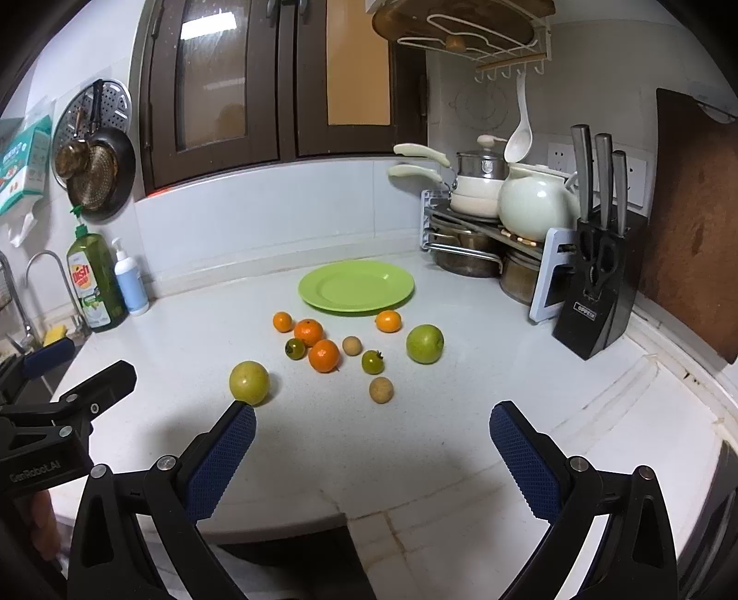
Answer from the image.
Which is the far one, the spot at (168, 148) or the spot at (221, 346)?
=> the spot at (168, 148)
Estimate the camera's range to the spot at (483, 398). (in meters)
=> 0.311 metres
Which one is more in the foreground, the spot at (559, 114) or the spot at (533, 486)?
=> the spot at (533, 486)
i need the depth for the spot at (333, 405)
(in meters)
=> 0.310 metres
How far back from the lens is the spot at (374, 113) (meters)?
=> 0.616 metres
